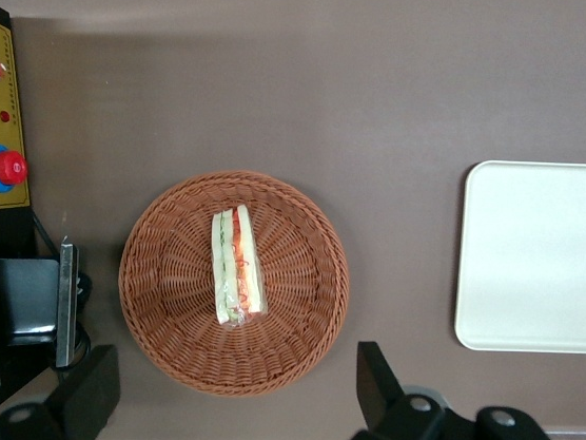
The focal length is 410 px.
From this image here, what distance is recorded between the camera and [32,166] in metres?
0.561

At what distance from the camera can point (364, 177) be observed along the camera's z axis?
56.3 centimetres

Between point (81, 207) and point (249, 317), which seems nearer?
point (249, 317)

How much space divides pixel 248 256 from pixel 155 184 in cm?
18.6

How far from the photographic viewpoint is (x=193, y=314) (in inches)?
22.47

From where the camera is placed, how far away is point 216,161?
0.561 metres

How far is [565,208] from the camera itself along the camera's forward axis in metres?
0.563

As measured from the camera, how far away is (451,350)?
585 millimetres

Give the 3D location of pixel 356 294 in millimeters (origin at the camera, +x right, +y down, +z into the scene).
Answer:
(90, 105, 578)

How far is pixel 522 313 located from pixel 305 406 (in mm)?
335

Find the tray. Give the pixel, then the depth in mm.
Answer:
(542, 255), 569 mm

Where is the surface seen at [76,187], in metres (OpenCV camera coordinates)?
(-0.302, -0.046, 0.564)

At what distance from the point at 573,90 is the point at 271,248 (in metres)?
0.464

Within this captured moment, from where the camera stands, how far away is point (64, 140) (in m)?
0.558

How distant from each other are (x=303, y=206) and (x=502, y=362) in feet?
1.213

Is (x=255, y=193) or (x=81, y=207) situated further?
(x=81, y=207)

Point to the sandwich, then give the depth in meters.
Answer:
(237, 264), 0.477 meters

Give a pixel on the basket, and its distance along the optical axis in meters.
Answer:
(165, 270), 0.566 meters

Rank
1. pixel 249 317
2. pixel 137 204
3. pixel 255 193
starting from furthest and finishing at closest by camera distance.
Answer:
pixel 137 204 → pixel 255 193 → pixel 249 317

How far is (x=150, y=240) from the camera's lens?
1.755 ft
